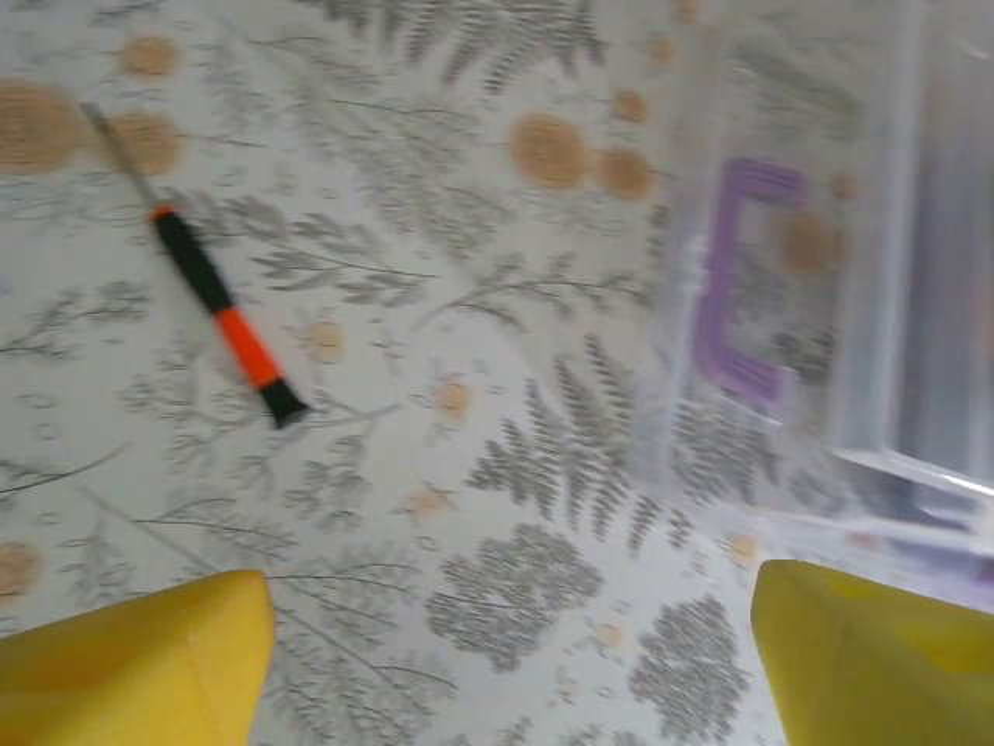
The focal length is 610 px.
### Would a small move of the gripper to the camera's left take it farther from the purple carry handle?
yes

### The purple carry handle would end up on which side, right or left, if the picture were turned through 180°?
left

